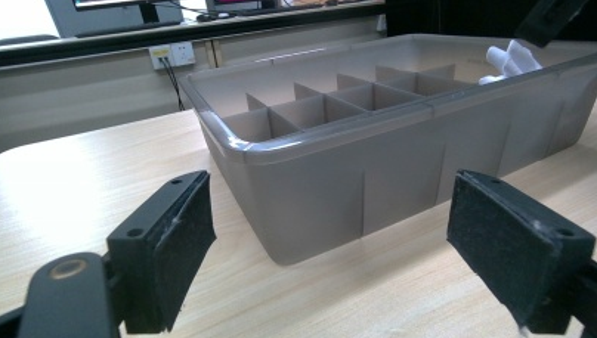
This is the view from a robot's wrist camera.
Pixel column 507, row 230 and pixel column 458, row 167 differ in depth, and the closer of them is pixel column 507, row 230.
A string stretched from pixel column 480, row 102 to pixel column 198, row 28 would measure 47 inches.
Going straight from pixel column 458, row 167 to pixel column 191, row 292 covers 7 inches.
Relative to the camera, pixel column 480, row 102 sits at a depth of 7 inches.
